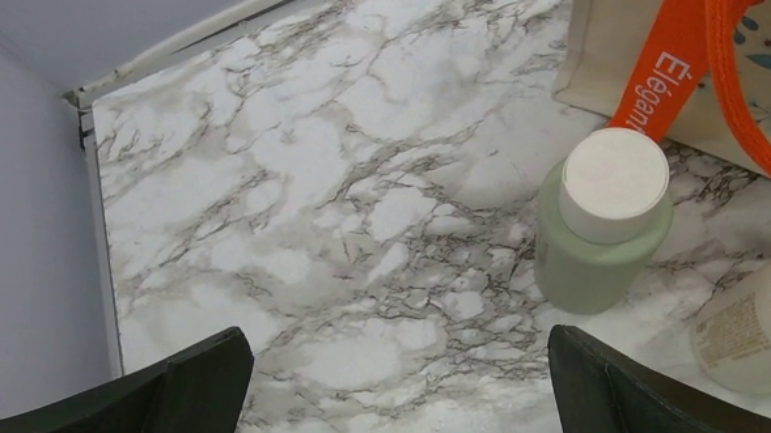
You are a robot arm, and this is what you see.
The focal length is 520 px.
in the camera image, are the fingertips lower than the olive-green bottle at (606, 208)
yes
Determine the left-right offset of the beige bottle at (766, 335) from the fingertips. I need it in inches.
right by 6.9
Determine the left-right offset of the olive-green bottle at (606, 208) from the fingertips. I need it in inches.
right by 3.6
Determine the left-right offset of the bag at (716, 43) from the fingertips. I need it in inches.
right by 5.9
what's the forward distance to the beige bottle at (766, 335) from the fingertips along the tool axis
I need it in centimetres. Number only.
5.3
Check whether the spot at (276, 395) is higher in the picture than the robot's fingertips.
no
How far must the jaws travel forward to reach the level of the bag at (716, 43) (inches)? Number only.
6.2
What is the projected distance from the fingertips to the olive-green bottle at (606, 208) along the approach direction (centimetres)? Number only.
9.0
